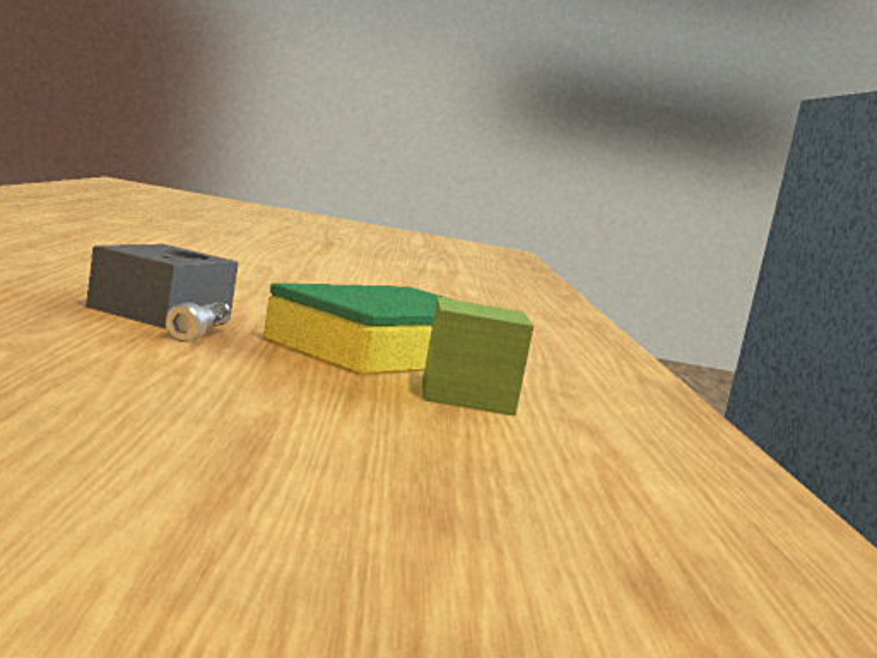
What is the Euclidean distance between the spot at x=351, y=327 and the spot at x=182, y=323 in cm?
8.4
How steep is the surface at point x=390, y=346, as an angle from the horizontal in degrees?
90
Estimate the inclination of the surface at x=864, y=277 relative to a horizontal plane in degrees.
90
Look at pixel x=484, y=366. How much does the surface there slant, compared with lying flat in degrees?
90
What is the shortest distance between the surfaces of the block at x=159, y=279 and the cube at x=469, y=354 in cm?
12.9
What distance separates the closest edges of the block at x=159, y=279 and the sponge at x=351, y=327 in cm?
3.8
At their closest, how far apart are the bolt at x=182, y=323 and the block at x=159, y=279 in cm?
0.9
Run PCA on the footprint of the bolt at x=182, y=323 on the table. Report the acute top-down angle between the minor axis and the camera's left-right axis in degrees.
11
